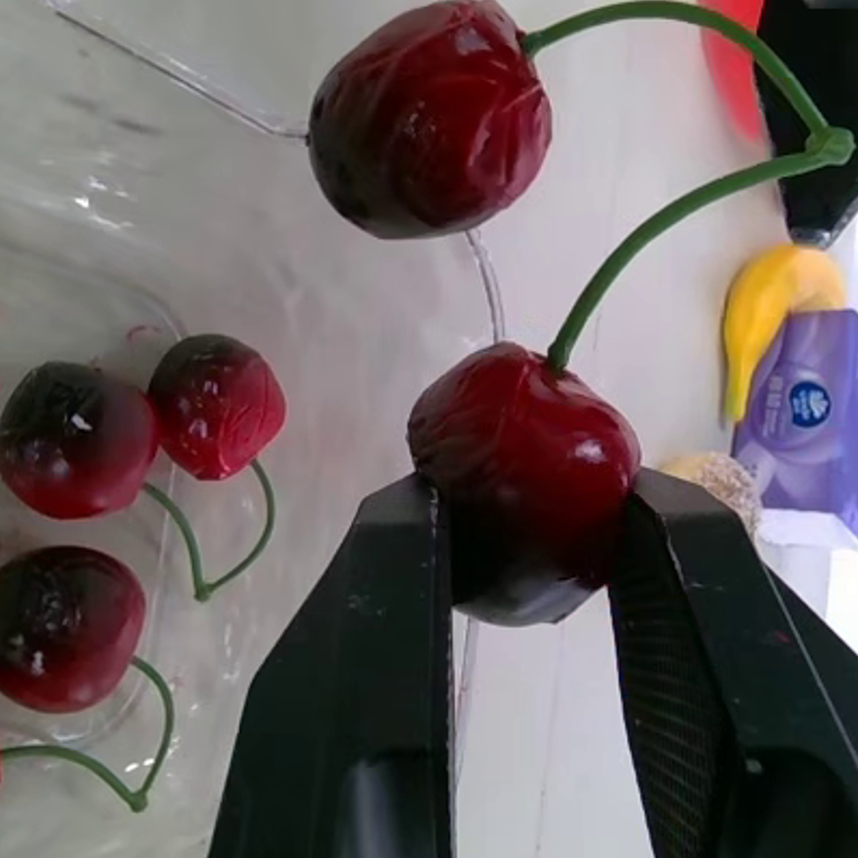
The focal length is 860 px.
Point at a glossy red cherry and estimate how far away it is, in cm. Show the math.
Location: (430, 130)
Edge pixels: (316, 170), (537, 79)
Size in the image = √((537 − 316)² + (170 − 79)²) = 239 px
True size ≈ 2.8 cm
Depth = focal length × true size / size in the image = 860 × 2.8 / 239 = 10.1 cm
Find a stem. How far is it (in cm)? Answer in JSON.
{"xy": [136, 800], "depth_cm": 19.1}
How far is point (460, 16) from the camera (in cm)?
9.4
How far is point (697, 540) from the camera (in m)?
0.076
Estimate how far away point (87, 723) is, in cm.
18.5
